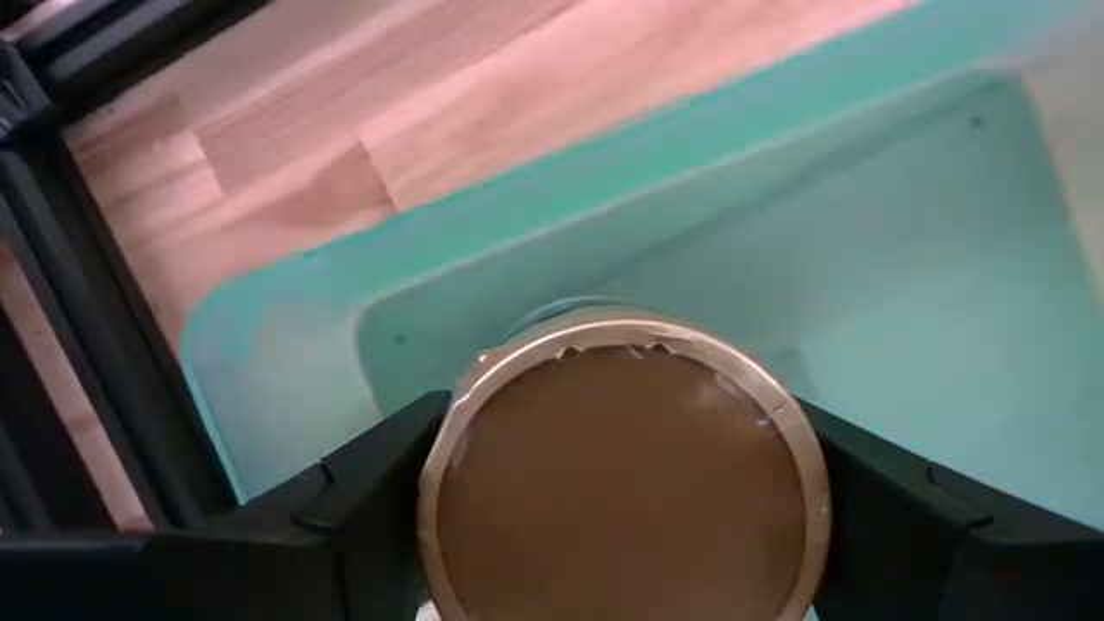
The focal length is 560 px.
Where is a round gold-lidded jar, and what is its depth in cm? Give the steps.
Pixel: (623, 475)
Opposite edges: (425, 464), (825, 464)
Apparent span = 825 - 425 = 400 px
Actual span ~ 5.6 cm
Depth = focal length * actual span / apparent span = 560 * 5.6 / 400 = 7.8 cm
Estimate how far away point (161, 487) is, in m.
0.190
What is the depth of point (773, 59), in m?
0.176
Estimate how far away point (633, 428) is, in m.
0.077
